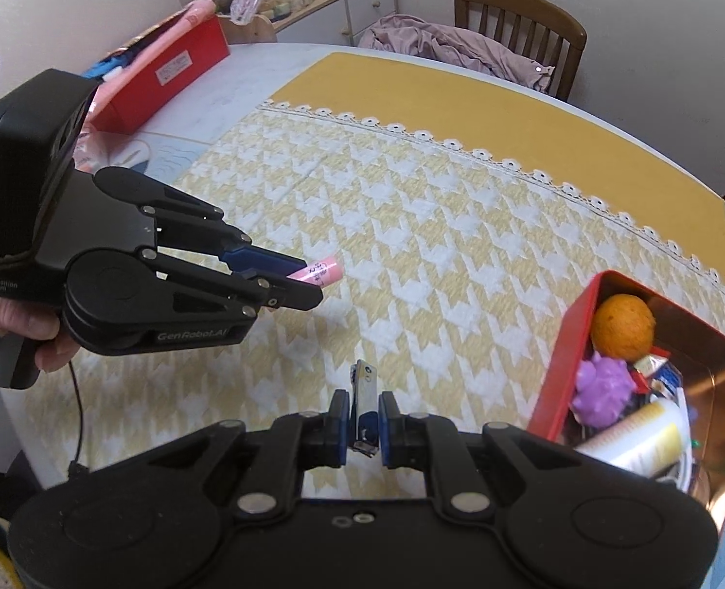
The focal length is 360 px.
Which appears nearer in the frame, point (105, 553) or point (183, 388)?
point (105, 553)

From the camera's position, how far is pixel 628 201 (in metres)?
0.323

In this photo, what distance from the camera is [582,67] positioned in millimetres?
798

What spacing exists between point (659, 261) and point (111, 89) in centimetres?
75.5

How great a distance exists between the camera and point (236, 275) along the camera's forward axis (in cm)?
17.8

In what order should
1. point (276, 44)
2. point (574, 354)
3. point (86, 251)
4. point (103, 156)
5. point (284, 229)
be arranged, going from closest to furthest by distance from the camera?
point (86, 251), point (574, 354), point (284, 229), point (103, 156), point (276, 44)

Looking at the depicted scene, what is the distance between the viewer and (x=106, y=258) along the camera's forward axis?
0.400ft

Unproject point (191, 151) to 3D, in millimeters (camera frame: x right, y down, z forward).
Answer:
(-242, -207, 446)

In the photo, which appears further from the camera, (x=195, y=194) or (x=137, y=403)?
(x=195, y=194)

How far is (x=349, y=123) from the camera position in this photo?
416mm

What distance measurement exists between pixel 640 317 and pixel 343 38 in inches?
37.82

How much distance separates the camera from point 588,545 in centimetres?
3.6

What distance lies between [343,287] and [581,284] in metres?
0.215

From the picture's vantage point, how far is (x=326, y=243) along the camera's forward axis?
1.090 ft

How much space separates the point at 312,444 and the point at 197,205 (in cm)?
16.5

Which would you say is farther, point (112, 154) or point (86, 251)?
point (112, 154)

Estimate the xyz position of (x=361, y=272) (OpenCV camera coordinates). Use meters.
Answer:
(-0.001, -0.019, 0.314)

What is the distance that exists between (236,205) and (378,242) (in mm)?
166

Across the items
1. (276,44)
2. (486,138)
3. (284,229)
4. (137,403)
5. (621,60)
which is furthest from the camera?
(621,60)

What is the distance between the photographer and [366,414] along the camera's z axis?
0.422 ft

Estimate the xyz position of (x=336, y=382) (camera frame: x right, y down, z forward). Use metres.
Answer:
(-0.020, 0.066, 0.270)

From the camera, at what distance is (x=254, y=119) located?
17.78 inches

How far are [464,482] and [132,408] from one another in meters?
0.319
